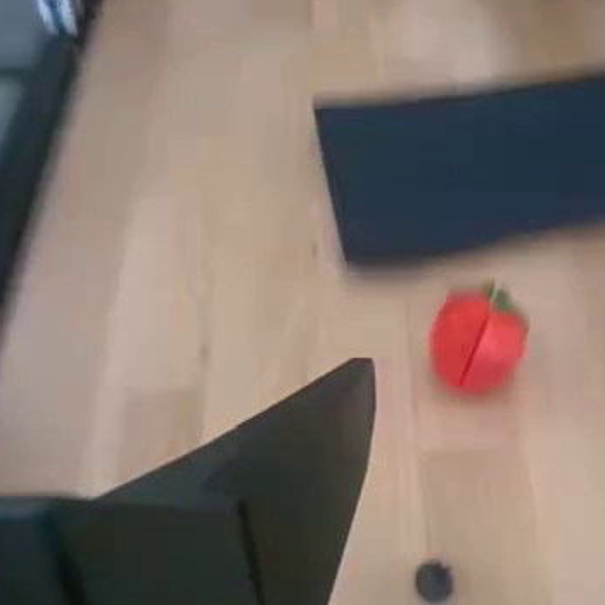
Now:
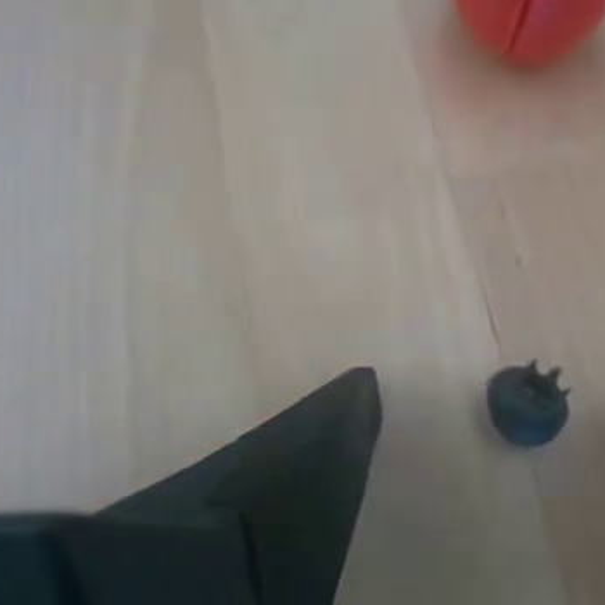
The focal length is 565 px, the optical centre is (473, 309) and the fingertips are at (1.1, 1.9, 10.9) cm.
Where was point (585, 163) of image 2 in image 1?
[492, 454]
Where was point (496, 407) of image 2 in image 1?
[420, 586]
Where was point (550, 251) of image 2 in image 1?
[465, 500]
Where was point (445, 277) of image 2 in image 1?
[407, 510]
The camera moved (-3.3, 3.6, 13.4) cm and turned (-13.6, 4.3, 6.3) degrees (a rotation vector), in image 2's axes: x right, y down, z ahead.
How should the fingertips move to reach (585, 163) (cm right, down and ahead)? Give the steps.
Same point in image 1: (492, 454)
Lens distortion: small
Without the rotation = (492, 454) rotated by (13.6, -4.3, -6.3) degrees = (458, 316)
Parallax in y = 316 - 163 = 153 px
Pixels from centre = 316 - 309 = 7 px
Depth = (focal length × move down - pixels from centre × move ahead) / parallax = (565 × 3.6 - 7 × 13.4) / 153 = (2034 - 93.8) / 153 = 1940.2 / 153 = 12.7 cm
Right of the camera = (x - centre x) × depth / focal length = (585 - 473) × 12.7 / 565 = 2.5 cm
Down from the camera = (y - centre y) × depth / focal length = (163 - 309) × 12.7 / 565 = -3.3 cm
From the fingertips = (right, down, depth) - fingertips = (2.5, -3.3, 12.7) - (1.1, 1.9, 10.9) = (1.4, -5.2, 1.8) cm
Is that point where the fingertips would close? no
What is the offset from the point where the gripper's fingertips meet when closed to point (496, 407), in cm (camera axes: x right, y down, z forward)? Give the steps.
Same point in image 1: (420, 586)
Lens distortion: small
Without the rotation = (420, 586) rotated by (13.6, -4.3, -6.3) degrees = (404, 442)
Parallax in x = 404 - 496 = -92 px
Pixels from centre = 404 - 473 = -69 px
Depth = (focal length × move right - pixels from centre × move ahead) / parallax = (565 × (-3.3) - (-69) × 13.4) / (-92) = (-1864.5 - (-924.6)) / (-92) = -939.9 / (-92) = 10.2 cm
Right of the camera = (x - centre x) × depth / focal length = (496 - 473) × 10.2 / 565 = 0.4 cm
Down from the camera = (y - centre y) × depth / focal length = (407 - 309) × 10.2 / 565 = 1.8 cm
From the fingertips = (right, down, depth) - fingertips = (0.4, 1.8, 10.2) - (1.1, 1.9, 10.9) = (-0.7, -0.1, -0.7) cm
Is that point where the fingertips would close? yes
